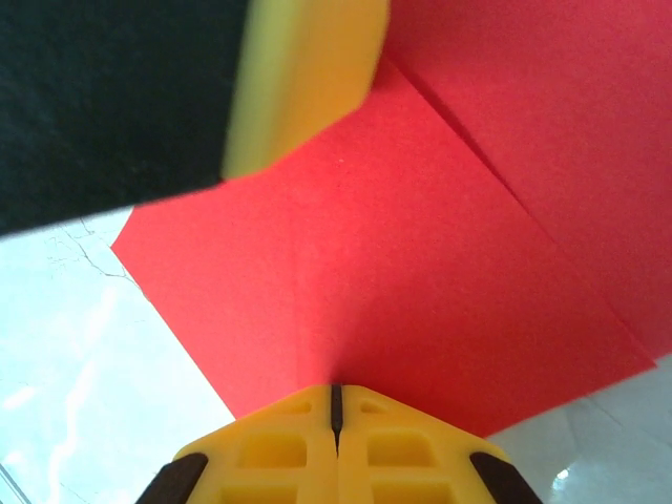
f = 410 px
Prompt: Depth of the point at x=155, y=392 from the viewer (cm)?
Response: 13.0 centimeters

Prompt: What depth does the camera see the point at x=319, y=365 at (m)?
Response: 0.095 meters

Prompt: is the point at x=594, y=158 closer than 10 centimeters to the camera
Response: yes

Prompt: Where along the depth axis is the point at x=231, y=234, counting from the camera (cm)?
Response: 9.8 centimeters

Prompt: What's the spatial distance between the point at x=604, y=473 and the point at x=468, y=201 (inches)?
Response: 2.1 inches

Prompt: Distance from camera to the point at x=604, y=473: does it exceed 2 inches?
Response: yes

